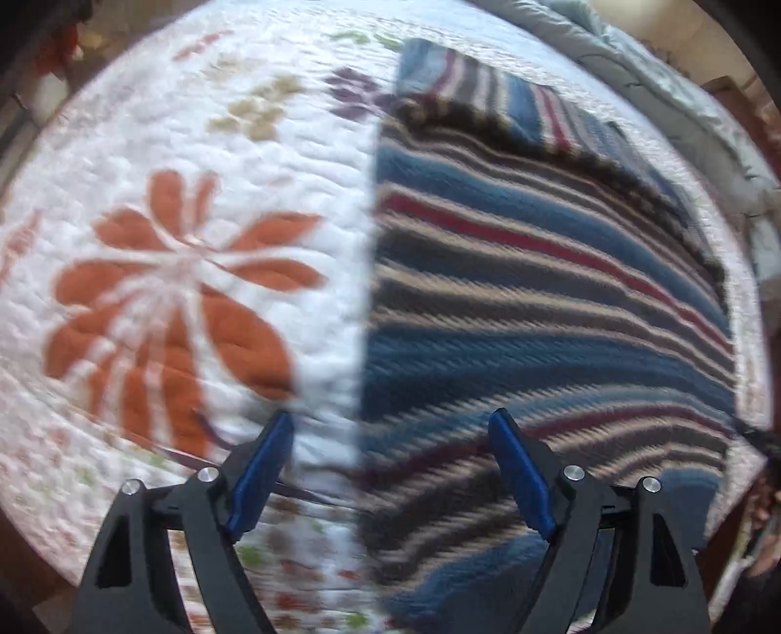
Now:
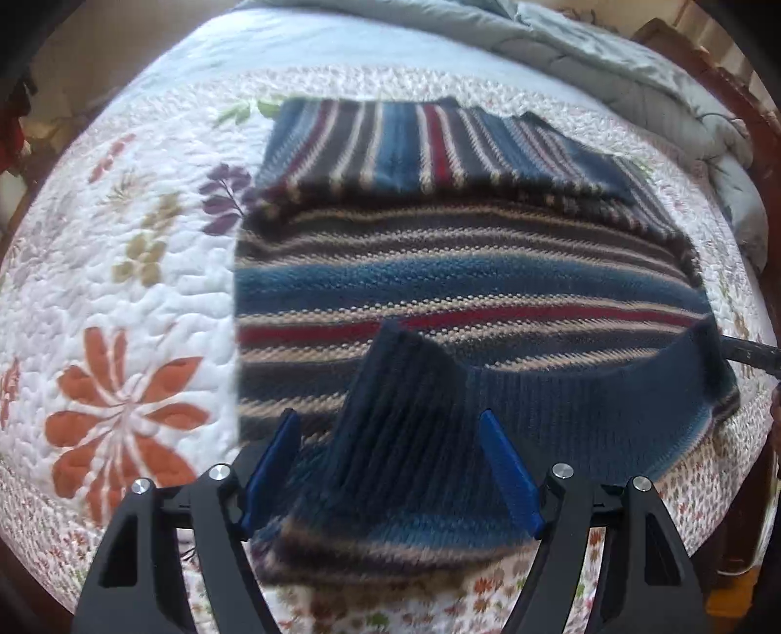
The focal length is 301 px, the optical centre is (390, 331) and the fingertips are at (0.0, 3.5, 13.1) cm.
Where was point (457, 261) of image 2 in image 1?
[569, 211]
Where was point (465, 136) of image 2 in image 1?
[571, 120]
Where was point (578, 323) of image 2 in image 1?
[647, 298]
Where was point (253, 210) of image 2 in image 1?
[400, 106]
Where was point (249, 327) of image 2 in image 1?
[402, 195]
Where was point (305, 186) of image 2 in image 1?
[452, 104]
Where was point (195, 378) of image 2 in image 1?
[307, 236]
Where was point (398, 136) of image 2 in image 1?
[520, 99]
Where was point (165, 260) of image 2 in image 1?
[283, 124]
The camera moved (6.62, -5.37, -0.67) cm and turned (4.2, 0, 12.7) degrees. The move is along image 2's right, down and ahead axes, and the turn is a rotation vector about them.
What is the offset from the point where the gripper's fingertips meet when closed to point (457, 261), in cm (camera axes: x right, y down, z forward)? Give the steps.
In image 1: (569, 211)
Lens distortion: too large to triangulate
Estimated depth ≈ 19.1 cm
Right of the camera ≈ 4.4 cm
Down from the camera ≈ -4.6 cm
Offset = (right, down, depth) - fingertips = (4.4, -4.6, 19.1) - (0.0, 3.5, 13.1) = (4.4, -8.1, 6.0) cm
Would closing now pinch that exact spot? no
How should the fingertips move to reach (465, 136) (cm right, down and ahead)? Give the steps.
In image 1: (571, 120)
Lens distortion: too large to triangulate
Estimated depth ≈ 23.3 cm
Right of the camera ≈ 7.1 cm
Down from the camera ≈ -18.4 cm
Offset = (right, down, depth) - fingertips = (7.1, -18.4, 23.3) - (0.0, 3.5, 13.1) = (7.1, -21.9, 10.2) cm
Would closing now pinch that exact spot? no
